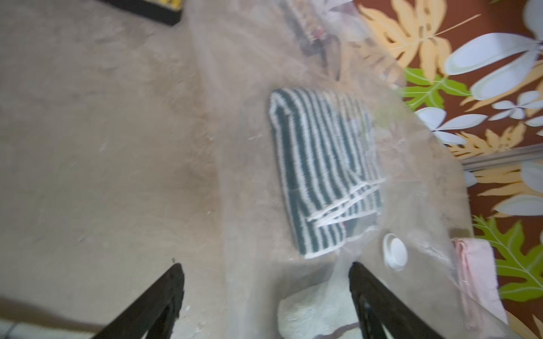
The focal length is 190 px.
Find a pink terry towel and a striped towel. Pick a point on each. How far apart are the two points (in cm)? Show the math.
Pink terry towel: at (478, 279), depth ≈ 43.4 cm
Striped towel: at (321, 123), depth ≈ 24.9 cm
Difference across the image ≈ 50.6 cm
Depth difference = 43.4 - 24.9 = 18.5 cm
Straight-line distance = √(difference across the image² + depth difference²) = √(50.6² + 18.5²) = 53.9 cm
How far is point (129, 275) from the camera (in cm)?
14.7
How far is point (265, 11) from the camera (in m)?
0.291
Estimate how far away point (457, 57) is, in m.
0.419
